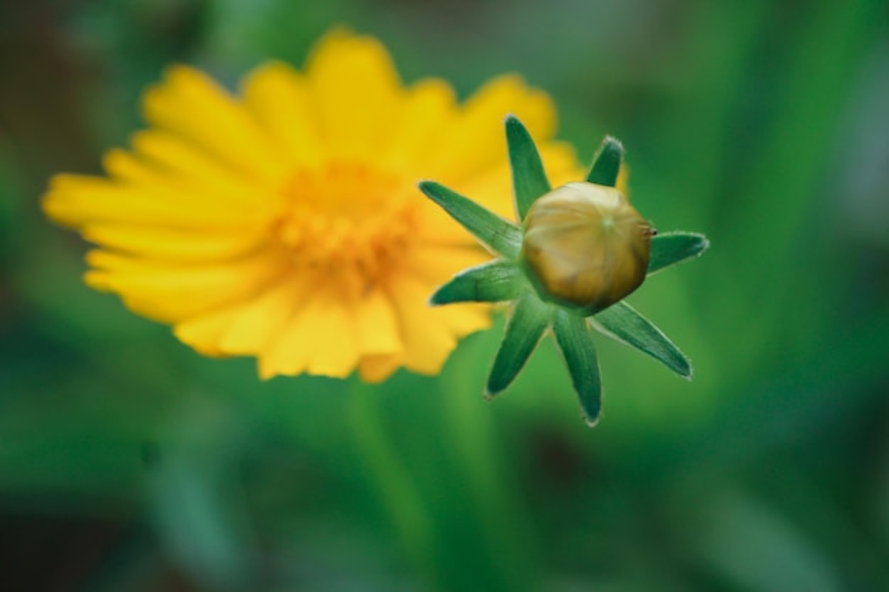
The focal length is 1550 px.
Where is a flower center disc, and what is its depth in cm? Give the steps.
Pixel: (345, 222)
Opposite edges: (274, 222), (411, 222)
Apparent size = 411 - 274 = 137 px
Real size ≈ 1.4 cm
Distance from the camera = focal length * real size / apparent size = 1550 * 1.4 / 137 = 15.8 cm
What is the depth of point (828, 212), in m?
0.203
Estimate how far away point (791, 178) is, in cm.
18.9
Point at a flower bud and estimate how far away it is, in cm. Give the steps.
Pixel: (585, 246)
Opposite edges: (528, 209), (641, 283)
Apparent size = sqrt((641 - 528)^2 + (283 - 209)^2) = 135 px
Real size ≈ 1.1 cm
Distance from the camera = focal length * real size / apparent size = 1550 * 1.1 / 135 = 12.6 cm
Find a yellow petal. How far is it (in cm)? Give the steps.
Pixel: (139, 206)
Opposite edges: (46, 195), (267, 215)
Apparent size = sqrt((267 - 46)^2 + (215 - 195)^2) = 222 px
Real size ≈ 2.2 cm
Distance from the camera = focal length * real size / apparent size = 1550 * 2.2 / 222 = 15.4 cm
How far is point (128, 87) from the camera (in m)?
0.185
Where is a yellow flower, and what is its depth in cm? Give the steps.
Pixel: (304, 209)
Opposite edges: (53, 217), (573, 171)
Apparent size = sqrt((573 - 53)^2 + (217 - 171)^2) = 522 px
Real size ≈ 5.2 cm
Distance from the camera = focal length * real size / apparent size = 1550 * 5.2 / 522 = 15.4 cm
